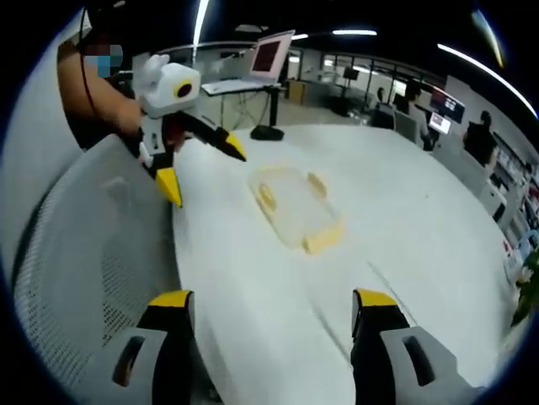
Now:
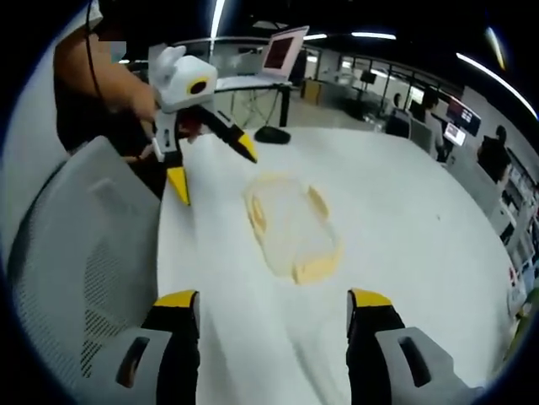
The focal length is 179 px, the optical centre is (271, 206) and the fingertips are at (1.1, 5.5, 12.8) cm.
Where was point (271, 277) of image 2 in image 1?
[284, 249]
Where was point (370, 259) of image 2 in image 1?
[369, 232]
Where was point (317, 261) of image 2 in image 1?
[323, 234]
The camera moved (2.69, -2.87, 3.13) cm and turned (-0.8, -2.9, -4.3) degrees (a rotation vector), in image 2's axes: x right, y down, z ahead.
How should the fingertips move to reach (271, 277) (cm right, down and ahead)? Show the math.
Match in image 1: (284, 249)
Lens distortion: too large to triangulate
Depth by eye: about 20.5 cm
Right of the camera: about 0.0 cm
Down from the camera: about 8.5 cm
Offset = (right, down, depth) - fingertips = (0.0, 8.5, 20.5) - (1.1, 5.5, 12.8) = (-1.1, 3.0, 7.7) cm
Would closing now pinch that exact spot? no
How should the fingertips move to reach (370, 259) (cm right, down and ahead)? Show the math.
Match in image 1: (369, 232)
Lens distortion: too large to triangulate
Depth by eye: about 22.9 cm
Right of the camera: about 14.8 cm
Down from the camera: about 7.8 cm
Offset = (right, down, depth) - fingertips = (14.8, 7.8, 22.9) - (1.1, 5.5, 12.8) = (13.7, 2.3, 10.1) cm
Would closing now pinch that exact spot? no
